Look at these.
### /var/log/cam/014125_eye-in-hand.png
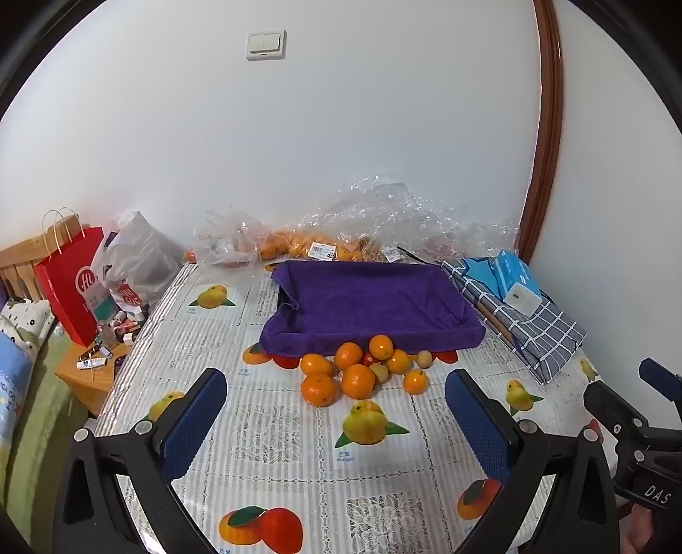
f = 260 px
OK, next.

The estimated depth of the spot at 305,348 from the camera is fourteen inches.
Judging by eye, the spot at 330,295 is nineteen inches from the camera.
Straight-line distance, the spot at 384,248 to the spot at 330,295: eight inches.
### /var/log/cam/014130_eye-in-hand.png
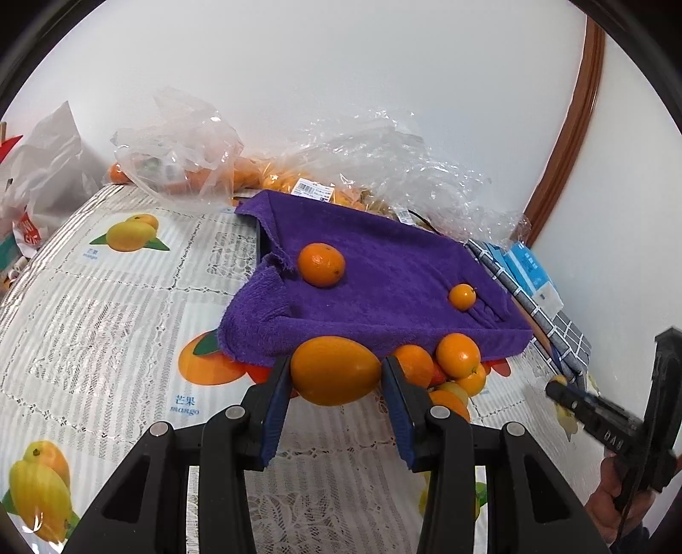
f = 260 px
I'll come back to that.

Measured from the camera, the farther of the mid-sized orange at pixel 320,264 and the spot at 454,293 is the spot at 454,293.
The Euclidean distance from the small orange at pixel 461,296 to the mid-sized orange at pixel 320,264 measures seven inches.
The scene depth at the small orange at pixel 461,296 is eleven inches.
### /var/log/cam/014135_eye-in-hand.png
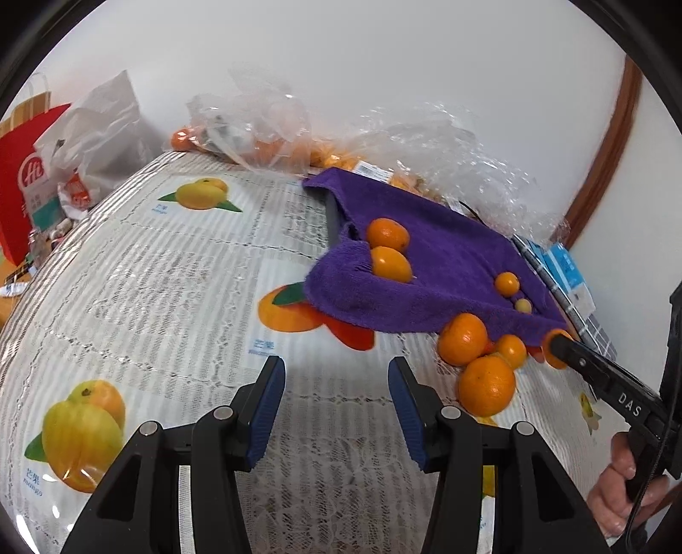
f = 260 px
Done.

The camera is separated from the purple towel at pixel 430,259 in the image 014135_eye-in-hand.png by eleven inches.
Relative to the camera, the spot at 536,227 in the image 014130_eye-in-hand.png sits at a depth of twenty-four inches.
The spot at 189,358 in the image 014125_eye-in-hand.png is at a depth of thirteen inches.
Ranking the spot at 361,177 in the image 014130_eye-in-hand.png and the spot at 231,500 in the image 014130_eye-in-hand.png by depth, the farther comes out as the spot at 361,177 in the image 014130_eye-in-hand.png.
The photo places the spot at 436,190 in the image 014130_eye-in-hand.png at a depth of eighteen inches.
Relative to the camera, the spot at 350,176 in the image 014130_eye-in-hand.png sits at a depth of sixteen inches.
